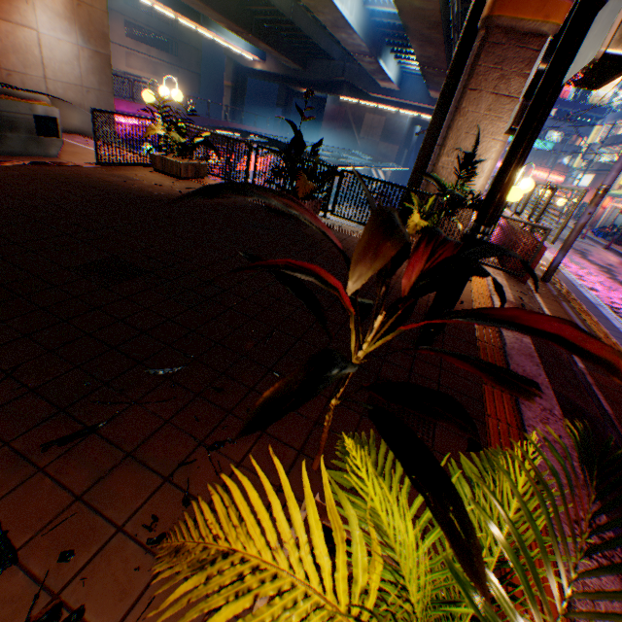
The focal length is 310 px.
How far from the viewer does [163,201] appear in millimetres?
6328

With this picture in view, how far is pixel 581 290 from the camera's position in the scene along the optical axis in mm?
8523

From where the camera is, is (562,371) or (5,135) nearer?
(562,371)

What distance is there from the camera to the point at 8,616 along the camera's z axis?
121 centimetres

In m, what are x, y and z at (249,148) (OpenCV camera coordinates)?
(-1.65, -4.36, 8.32)

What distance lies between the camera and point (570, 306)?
699 centimetres

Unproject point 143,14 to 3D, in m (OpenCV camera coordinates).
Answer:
(-20.52, -36.34, 38.06)

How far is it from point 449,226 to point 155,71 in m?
52.1

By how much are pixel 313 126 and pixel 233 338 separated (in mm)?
72616

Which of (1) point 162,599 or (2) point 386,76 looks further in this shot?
(2) point 386,76

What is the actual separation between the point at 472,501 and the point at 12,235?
205 inches

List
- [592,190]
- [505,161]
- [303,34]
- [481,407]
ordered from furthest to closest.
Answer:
1. [592,190]
2. [303,34]
3. [481,407]
4. [505,161]

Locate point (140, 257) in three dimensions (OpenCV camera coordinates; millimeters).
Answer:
(-2209, -698, 4027)

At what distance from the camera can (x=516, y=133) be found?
8.43 feet

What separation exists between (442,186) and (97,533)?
6849 millimetres

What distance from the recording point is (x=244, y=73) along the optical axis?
40062 millimetres

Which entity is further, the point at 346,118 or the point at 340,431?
the point at 346,118

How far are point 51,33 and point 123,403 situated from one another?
59.0 ft

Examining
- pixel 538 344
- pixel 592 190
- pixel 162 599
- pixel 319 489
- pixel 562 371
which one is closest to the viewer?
pixel 162 599

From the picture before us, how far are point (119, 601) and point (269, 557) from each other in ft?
3.53

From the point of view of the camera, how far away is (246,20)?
83.2ft

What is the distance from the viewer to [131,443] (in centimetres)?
190

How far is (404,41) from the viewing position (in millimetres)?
22641
